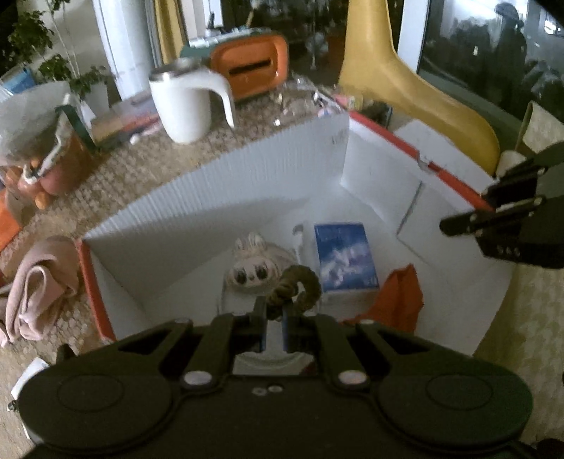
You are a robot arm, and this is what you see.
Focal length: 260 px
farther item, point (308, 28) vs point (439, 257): point (308, 28)
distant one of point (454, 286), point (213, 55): point (213, 55)
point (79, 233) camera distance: 11.9 in
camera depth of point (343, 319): 8.9 in
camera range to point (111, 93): 50.0 in
